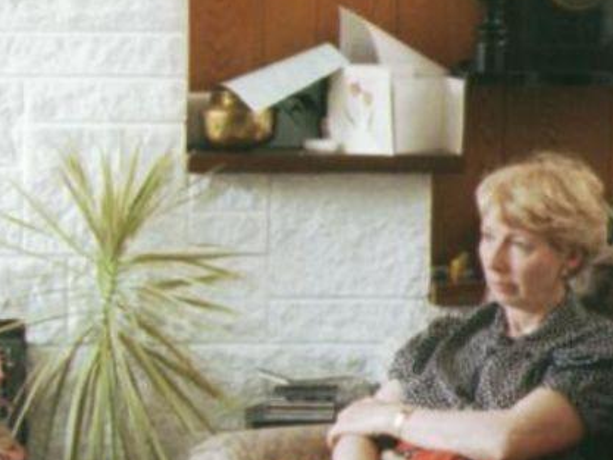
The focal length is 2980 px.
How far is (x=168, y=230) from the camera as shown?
5.24 metres

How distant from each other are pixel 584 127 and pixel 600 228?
104 cm

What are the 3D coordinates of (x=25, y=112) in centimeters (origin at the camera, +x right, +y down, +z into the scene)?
(-49, -21, 520)

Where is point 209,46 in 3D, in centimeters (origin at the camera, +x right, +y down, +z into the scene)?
(-17, -32, 526)

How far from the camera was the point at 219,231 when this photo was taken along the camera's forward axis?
525 centimetres

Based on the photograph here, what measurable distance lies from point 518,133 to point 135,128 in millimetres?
688

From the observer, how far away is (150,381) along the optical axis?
5144 mm

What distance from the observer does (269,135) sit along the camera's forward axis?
17.1 ft

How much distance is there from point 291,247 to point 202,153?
245 millimetres

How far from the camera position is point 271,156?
5.15 meters

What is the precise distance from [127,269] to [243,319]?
243 mm

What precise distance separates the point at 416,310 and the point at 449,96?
1.30 feet

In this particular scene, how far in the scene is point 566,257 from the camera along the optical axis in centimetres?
434

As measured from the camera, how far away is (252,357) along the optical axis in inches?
209

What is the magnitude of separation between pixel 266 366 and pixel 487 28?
0.72 meters

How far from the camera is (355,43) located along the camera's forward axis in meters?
5.24

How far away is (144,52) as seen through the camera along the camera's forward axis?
5191mm

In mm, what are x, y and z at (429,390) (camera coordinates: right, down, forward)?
(183, 239, 4485)
